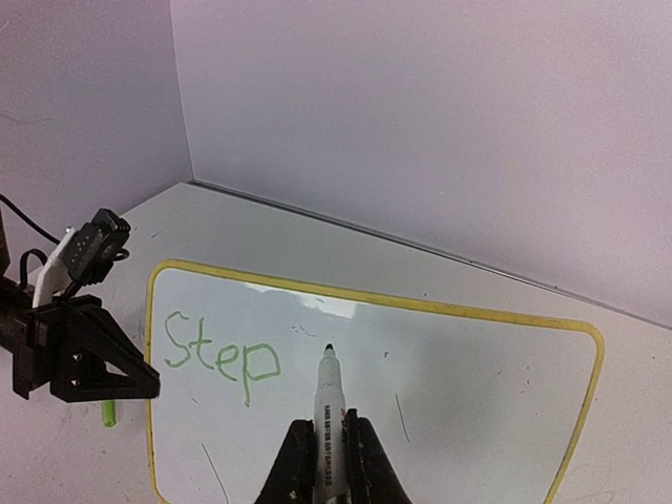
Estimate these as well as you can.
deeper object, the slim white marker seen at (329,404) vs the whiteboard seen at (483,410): whiteboard
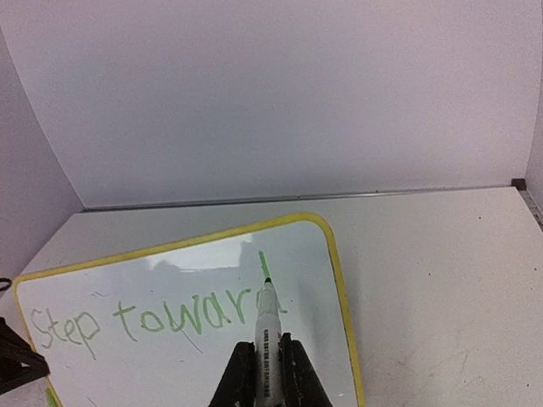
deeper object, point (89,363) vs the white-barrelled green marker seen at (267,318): point (89,363)
